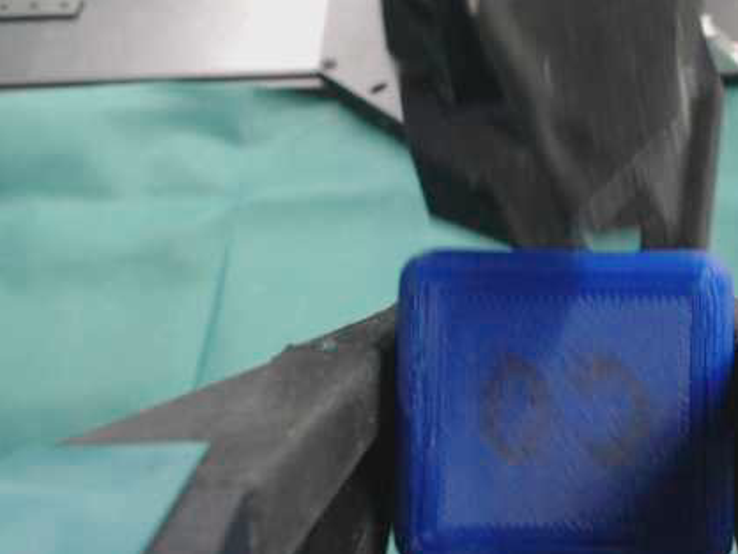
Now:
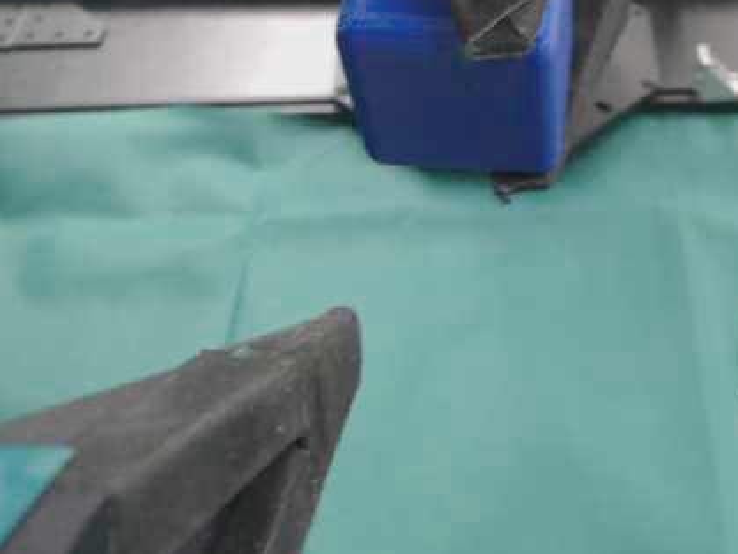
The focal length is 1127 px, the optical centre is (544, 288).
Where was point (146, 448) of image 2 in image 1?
on the gripper
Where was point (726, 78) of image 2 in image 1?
[729, 50]
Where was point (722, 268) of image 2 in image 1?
[725, 250]
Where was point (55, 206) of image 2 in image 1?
[29, 187]
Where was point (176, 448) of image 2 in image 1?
on the gripper
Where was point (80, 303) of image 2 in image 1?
[55, 290]
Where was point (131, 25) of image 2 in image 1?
out of view
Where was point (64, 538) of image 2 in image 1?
on the gripper
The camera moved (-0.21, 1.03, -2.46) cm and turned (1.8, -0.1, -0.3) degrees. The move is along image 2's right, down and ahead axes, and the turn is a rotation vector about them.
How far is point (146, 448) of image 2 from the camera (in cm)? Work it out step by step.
Same point in image 1: it moves with the camera, so can't triangulate
Estimated depth ≈ 10.0 cm
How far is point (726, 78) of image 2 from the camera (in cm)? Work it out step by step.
Same point in image 1: (729, 50)
Lens distortion: small
Without the rotation = (729, 50) rotated by (-1.8, 0.1, 0.3) degrees = (731, 88)
Disparity in y = 88 - 78 = 10 px
Pixels from centre = 88 - 288 = -200 px
Depth = (focal length * move down - pixels from centre * move ahead) / disparity = (1127 * 1.03 - (-200) * (-2.46)) / 10 = (1160.81 - 492) / 10 = 668.81 / 10 = 66.9 cm
